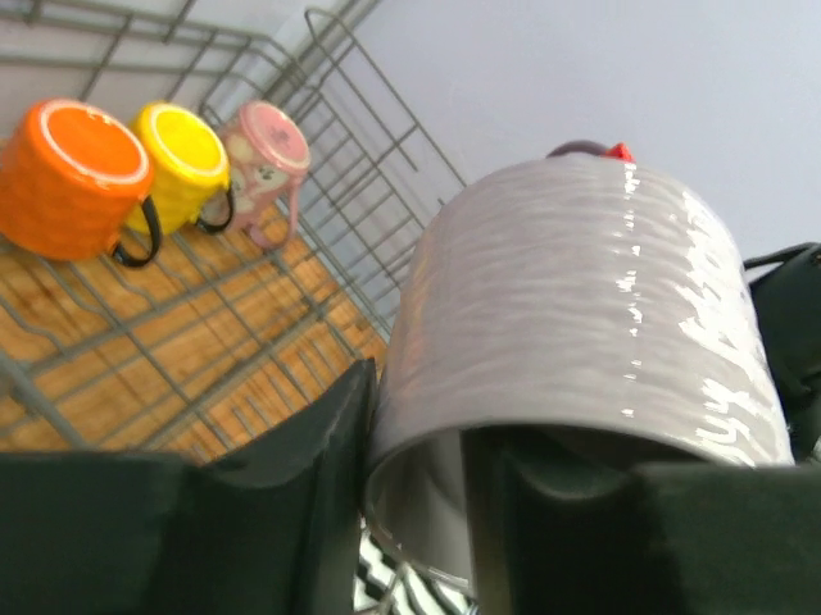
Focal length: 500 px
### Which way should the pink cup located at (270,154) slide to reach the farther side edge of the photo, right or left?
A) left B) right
B

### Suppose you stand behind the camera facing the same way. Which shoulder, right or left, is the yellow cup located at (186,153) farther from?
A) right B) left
A

